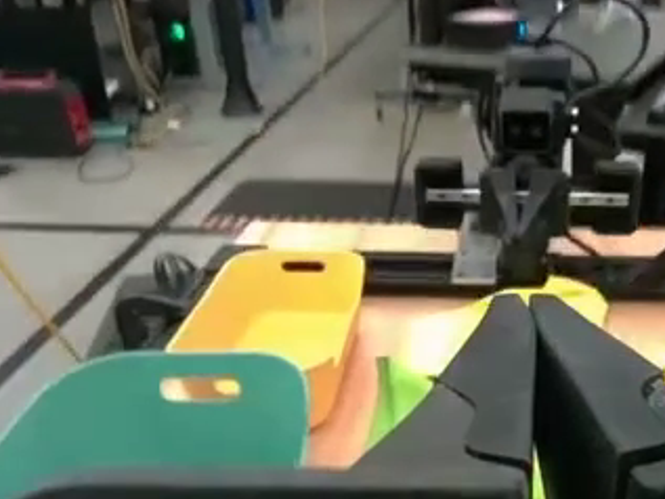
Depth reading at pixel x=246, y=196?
135.8 in.

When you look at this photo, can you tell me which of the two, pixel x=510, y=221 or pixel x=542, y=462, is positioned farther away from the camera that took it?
Pixel x=510, y=221.

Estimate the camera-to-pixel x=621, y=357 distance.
3.0 in.

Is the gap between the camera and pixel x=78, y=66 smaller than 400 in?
Yes.

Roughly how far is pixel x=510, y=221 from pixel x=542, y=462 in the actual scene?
18.3 in.

